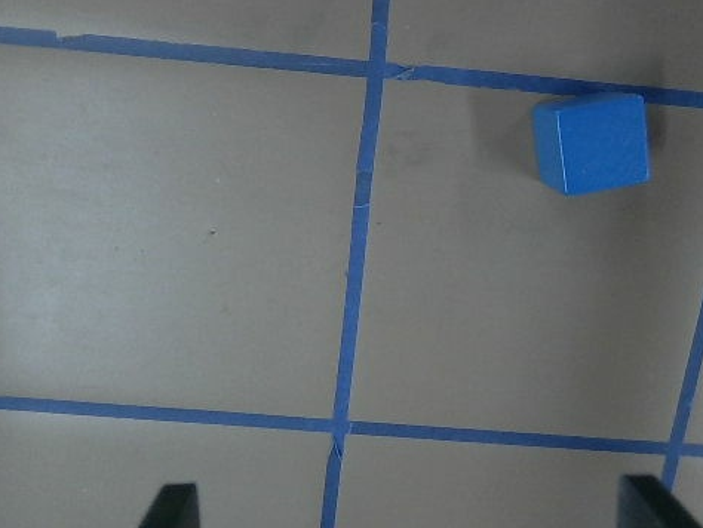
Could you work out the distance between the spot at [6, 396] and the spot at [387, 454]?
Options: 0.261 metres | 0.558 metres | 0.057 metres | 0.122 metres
0.261 metres
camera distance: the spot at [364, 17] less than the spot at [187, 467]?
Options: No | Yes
Yes
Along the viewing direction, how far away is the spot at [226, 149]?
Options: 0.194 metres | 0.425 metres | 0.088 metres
0.425 metres
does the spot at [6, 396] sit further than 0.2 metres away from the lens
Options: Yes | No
Yes
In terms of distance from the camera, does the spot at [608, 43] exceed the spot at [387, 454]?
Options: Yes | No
No
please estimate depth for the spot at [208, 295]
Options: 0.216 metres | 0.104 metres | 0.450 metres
0.450 metres
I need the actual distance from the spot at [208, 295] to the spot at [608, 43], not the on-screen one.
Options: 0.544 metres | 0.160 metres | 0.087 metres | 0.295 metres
0.295 metres
